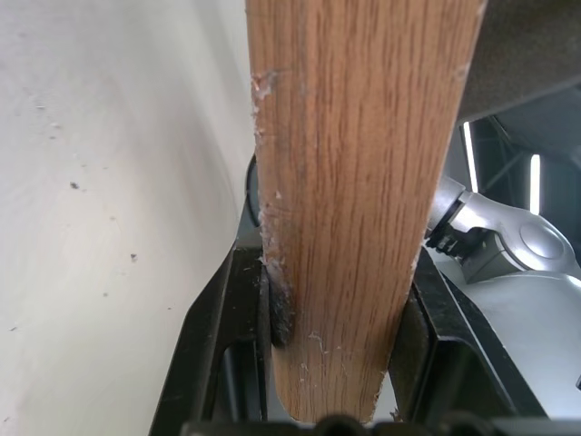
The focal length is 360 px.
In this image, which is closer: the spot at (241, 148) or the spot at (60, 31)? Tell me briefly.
The spot at (60, 31) is closer.
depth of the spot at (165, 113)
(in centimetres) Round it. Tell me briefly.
24 cm from the camera.
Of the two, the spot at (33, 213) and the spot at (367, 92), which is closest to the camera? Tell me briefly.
The spot at (367, 92), by the look of it.
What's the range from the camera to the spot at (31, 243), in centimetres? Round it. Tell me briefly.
Approximately 14 cm.
